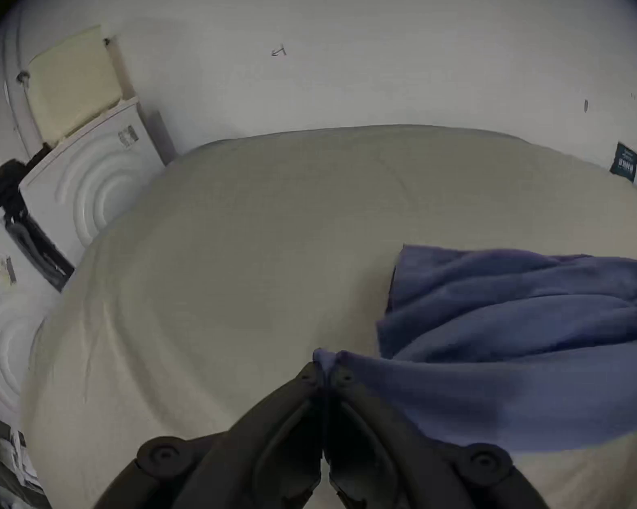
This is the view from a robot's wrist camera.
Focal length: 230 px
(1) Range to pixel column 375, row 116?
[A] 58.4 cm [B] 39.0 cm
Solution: [A] 58.4 cm
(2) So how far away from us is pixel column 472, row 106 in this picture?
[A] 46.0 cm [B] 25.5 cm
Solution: [A] 46.0 cm
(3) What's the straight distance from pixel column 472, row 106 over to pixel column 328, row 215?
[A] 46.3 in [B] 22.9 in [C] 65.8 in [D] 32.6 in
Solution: [B] 22.9 in
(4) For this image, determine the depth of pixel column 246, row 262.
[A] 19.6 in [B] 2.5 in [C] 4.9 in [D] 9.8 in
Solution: [D] 9.8 in
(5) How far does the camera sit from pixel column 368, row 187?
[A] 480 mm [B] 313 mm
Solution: [B] 313 mm
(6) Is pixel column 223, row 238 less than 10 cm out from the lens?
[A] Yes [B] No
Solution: [B] No
